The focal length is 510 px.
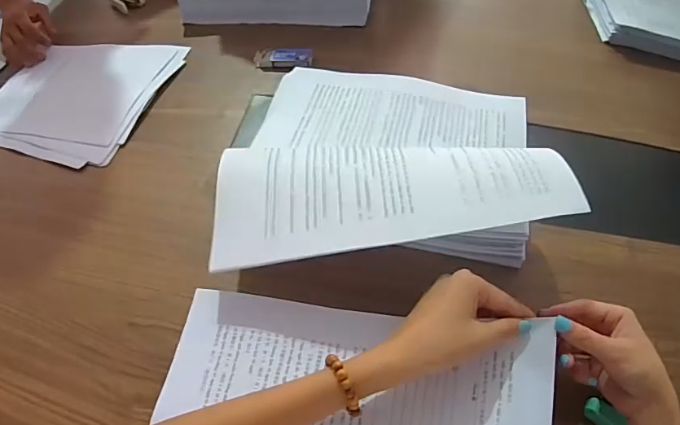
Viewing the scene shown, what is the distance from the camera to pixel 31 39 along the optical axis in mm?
718

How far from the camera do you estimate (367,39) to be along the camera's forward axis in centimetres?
70.4

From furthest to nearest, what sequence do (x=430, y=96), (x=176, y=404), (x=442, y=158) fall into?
(x=430, y=96), (x=442, y=158), (x=176, y=404)

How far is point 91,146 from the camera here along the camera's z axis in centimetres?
58.3

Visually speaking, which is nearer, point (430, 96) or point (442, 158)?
point (442, 158)

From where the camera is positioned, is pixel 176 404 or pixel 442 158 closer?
pixel 176 404

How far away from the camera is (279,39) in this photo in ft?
2.29

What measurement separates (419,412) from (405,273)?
0.489 ft

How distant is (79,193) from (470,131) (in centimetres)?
46.7

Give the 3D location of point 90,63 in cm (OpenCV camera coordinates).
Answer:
(-38.4, -24.1, 69.9)

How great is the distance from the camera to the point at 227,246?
15.49 inches

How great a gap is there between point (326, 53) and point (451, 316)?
46.3 centimetres

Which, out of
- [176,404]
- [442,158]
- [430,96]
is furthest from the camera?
[430,96]

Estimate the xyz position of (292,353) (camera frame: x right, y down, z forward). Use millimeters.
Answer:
(-34, 108, 376)

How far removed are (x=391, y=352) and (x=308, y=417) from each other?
65mm

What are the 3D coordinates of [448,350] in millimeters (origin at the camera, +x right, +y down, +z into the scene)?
(76, 90, 325)

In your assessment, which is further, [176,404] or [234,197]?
[234,197]

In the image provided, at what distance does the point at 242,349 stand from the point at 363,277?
136 millimetres

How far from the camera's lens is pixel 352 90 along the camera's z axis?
591 mm

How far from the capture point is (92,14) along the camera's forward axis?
2.682ft

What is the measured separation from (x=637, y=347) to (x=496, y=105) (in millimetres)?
339

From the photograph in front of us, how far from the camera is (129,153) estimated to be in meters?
0.58

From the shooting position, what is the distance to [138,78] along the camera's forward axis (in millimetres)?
658
